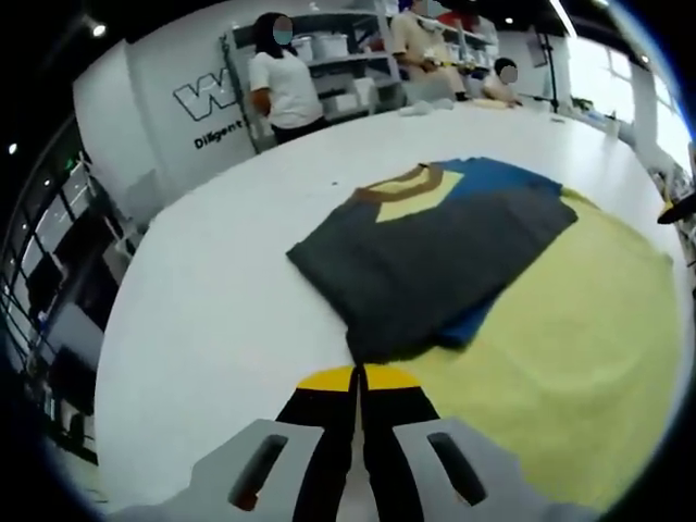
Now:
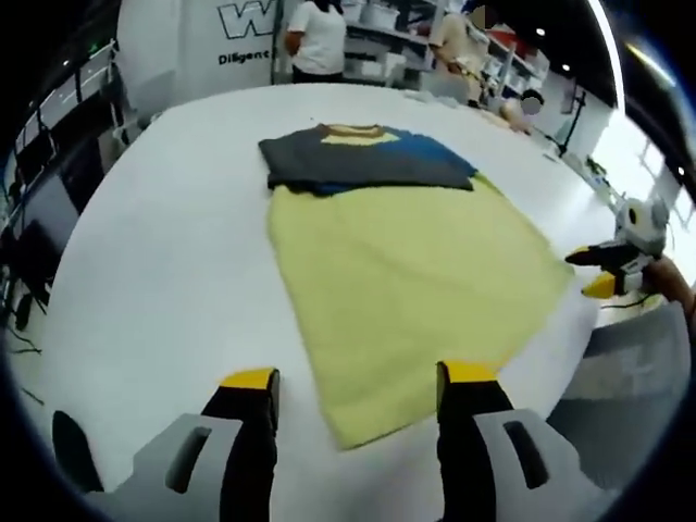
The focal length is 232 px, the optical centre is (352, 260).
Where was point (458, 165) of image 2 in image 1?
[539, 186]
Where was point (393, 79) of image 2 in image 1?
[374, 105]
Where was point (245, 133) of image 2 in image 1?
[260, 232]
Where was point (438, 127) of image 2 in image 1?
[469, 138]
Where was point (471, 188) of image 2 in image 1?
[576, 216]
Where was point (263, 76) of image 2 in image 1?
[246, 146]
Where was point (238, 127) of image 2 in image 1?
[244, 228]
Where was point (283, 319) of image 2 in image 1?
out of view
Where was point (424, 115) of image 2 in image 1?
[443, 129]
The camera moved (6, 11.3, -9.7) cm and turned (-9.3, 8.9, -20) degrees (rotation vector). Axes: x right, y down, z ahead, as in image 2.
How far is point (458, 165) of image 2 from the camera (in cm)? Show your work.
In image 1: (539, 186)
Lens distortion: too large to triangulate
Depth ≈ 34.5 cm
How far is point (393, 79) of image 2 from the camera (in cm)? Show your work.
In image 1: (374, 105)
Lens distortion: too large to triangulate
Depth ≈ 140.7 cm
